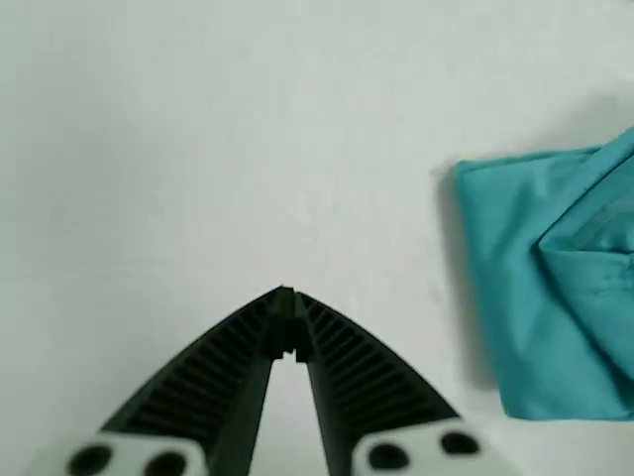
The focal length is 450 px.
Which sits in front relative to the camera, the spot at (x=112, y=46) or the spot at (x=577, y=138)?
The spot at (x=577, y=138).
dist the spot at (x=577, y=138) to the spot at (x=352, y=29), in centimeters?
14.7cm.
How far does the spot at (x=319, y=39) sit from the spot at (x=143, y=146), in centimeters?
13.3cm.
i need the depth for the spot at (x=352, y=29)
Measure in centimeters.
27.4cm.
